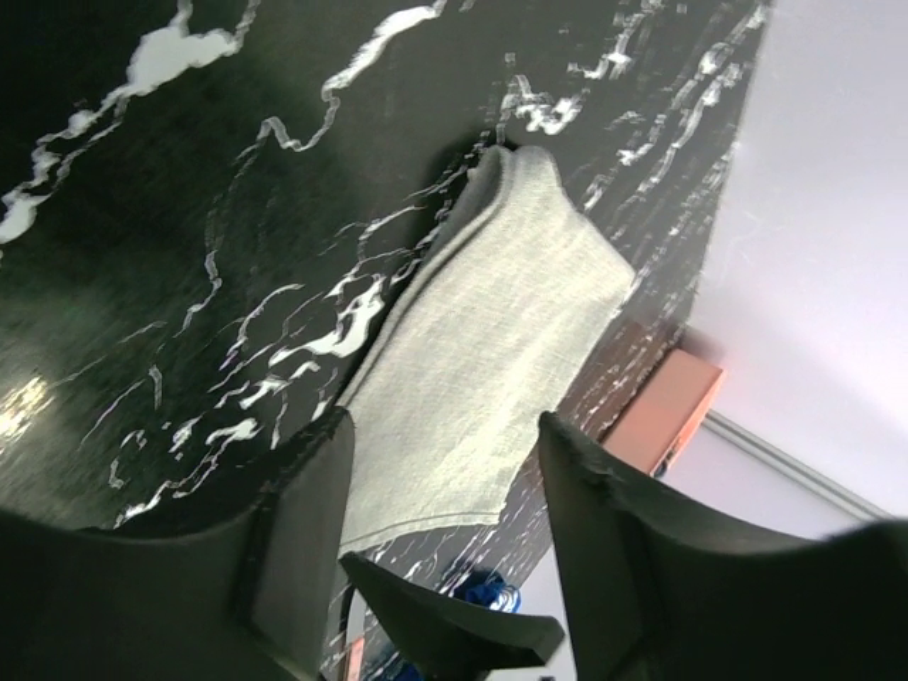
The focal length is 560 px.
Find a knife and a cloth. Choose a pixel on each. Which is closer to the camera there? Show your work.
Knife: pixel (361, 634), depth: about 44.8 cm
Cloth: pixel (518, 287), depth: about 31.9 cm
Comparison: 31.9 < 44.8
Answer: cloth
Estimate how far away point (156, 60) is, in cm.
13.0
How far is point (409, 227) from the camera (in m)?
0.233
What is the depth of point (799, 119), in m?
0.486
